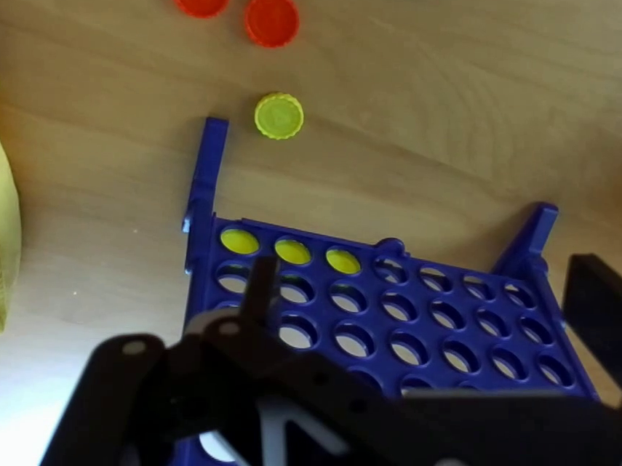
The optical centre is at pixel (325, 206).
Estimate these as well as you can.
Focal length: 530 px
### Give the 3D coordinates of the yellow disc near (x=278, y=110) relative to the camera origin, in centimetres, with the axis convention x right, y down, z forward.
-3.1, -6.3, 34.8

